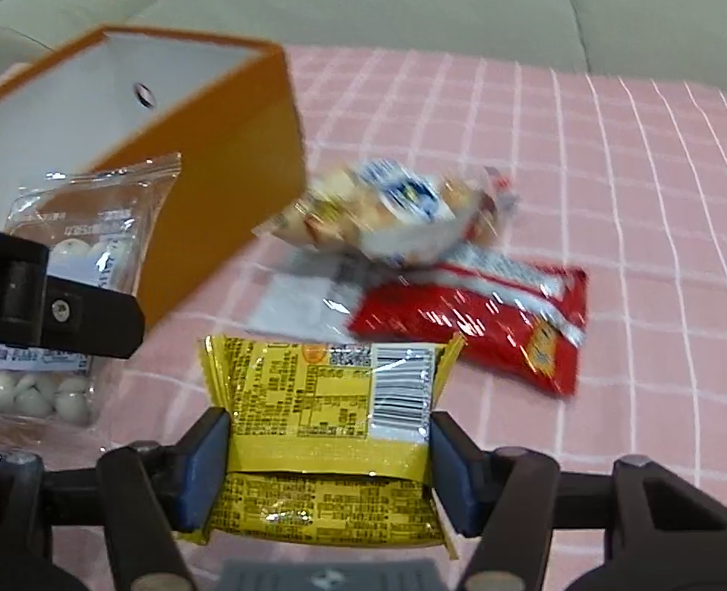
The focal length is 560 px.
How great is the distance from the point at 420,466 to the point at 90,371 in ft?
0.319

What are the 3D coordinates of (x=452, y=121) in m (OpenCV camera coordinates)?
(0.077, -0.148, 0.465)

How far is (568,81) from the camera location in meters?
0.526

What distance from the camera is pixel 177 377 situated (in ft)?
0.998

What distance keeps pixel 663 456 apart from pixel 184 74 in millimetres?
415

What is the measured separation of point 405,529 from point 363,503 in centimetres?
1.2

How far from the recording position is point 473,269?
12.31 inches

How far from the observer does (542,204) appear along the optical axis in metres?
0.384

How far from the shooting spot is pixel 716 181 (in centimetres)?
39.4

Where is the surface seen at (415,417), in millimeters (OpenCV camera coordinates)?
(13, 30, 137)

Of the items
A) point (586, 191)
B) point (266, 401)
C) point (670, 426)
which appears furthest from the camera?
point (586, 191)

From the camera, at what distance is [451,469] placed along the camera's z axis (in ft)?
0.376

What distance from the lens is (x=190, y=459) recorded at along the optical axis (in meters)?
0.100

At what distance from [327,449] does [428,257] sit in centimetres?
18.2

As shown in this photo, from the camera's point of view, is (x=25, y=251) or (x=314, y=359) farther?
(x=314, y=359)

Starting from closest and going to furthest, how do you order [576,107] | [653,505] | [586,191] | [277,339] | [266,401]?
[653,505]
[266,401]
[277,339]
[586,191]
[576,107]

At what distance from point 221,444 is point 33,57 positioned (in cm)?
88.9

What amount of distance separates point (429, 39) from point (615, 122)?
262 mm

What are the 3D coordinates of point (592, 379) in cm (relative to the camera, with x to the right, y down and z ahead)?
(12.2, 4.5, 28.4)

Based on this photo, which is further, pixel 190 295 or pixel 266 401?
pixel 190 295

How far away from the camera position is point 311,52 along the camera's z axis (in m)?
0.610

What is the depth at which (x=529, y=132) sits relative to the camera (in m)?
0.447

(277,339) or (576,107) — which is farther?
(576,107)
